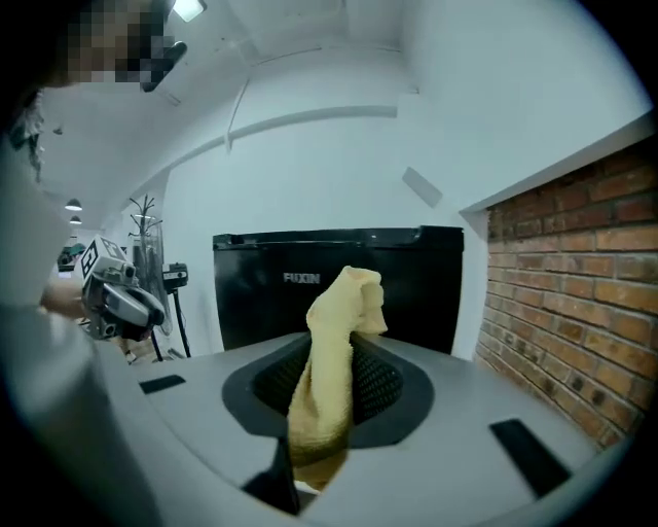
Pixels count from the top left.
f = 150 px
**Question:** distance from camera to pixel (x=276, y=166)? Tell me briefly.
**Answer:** Close to 86.5 cm.

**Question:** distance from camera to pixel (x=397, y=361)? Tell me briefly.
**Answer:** Close to 6.5 cm.

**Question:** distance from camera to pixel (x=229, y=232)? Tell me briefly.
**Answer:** Close to 92.8 cm.

